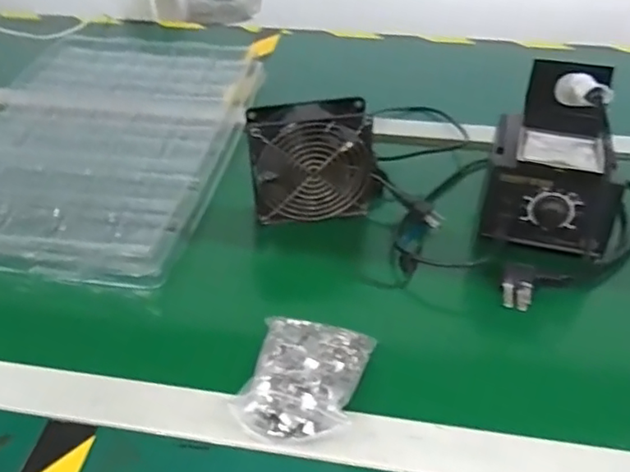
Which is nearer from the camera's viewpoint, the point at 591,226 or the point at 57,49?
the point at 591,226

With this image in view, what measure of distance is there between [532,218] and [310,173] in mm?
218

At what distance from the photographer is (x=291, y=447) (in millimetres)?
411

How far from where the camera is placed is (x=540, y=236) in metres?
0.590

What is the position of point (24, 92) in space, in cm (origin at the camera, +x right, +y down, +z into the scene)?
(-40.6, -20.1, 81.1)

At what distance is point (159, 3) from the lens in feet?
3.830

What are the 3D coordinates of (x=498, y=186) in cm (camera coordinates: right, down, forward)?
(17.5, -4.8, 57.7)

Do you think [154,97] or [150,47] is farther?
[150,47]

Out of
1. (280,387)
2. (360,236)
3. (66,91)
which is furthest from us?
(66,91)

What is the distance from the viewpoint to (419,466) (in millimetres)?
411

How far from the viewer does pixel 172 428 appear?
422mm

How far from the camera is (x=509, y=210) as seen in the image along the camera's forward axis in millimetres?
573

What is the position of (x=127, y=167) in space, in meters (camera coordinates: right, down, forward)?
(-0.217, -0.080, 0.677)

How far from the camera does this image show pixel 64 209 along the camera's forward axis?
623 millimetres

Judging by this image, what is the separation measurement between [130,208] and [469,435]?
0.398 meters

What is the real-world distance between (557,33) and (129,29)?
1.348 m

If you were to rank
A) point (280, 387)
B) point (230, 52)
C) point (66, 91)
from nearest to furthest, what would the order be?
point (280, 387) < point (66, 91) < point (230, 52)

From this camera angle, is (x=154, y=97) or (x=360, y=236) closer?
(x=360, y=236)

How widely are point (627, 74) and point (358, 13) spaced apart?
116.0cm

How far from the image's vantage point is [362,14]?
2007 millimetres

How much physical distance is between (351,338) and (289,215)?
0.609ft

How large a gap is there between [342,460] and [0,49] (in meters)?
1.108

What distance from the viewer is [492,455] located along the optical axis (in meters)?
0.417
